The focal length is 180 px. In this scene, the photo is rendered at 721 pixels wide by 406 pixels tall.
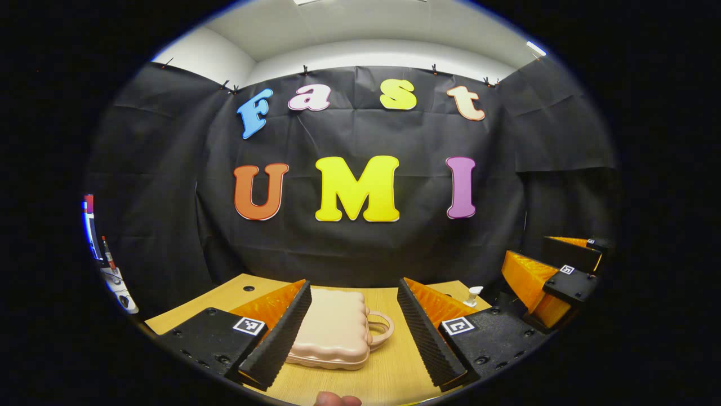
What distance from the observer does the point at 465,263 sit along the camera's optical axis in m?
0.69

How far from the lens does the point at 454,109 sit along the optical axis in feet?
2.30

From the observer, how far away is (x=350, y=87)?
732 mm

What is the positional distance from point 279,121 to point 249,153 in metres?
0.23

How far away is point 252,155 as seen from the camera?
717 millimetres

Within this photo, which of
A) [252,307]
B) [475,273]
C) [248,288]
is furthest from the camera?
[475,273]

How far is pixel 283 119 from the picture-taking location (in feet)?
2.38

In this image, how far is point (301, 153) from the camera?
0.72m

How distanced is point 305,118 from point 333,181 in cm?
38.6

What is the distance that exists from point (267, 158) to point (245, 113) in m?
0.40

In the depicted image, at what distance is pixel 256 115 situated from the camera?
72.5 centimetres

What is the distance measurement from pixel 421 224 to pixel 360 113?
0.61 meters

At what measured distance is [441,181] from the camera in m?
0.68

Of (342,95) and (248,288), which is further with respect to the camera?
(342,95)

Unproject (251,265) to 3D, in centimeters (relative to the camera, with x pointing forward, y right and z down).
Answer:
(71.2, -51.7, 32.0)

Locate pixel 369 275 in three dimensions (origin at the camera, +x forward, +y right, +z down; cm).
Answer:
(70.1, 4.4, 32.6)

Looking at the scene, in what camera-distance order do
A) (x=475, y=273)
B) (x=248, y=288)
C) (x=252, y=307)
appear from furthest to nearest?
1. (x=475, y=273)
2. (x=248, y=288)
3. (x=252, y=307)

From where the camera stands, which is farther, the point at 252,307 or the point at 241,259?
the point at 241,259

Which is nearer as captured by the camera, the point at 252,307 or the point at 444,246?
the point at 252,307

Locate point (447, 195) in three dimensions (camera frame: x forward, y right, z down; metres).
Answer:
(0.679, 0.364, -0.050)

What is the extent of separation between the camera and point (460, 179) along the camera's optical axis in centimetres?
67.7

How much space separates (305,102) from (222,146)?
51.2 centimetres

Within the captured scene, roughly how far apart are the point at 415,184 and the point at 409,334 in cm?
60.7
